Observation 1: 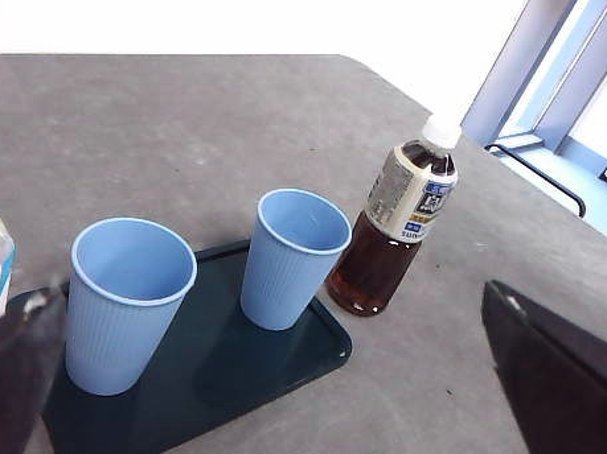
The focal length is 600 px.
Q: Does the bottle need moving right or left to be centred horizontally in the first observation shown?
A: left
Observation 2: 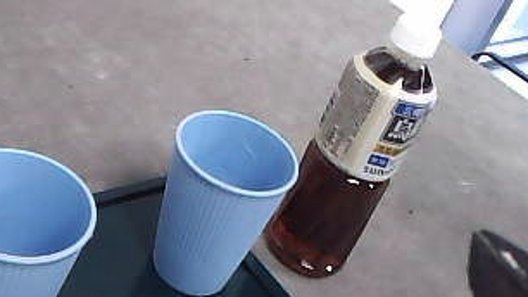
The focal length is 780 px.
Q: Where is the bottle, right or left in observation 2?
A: right
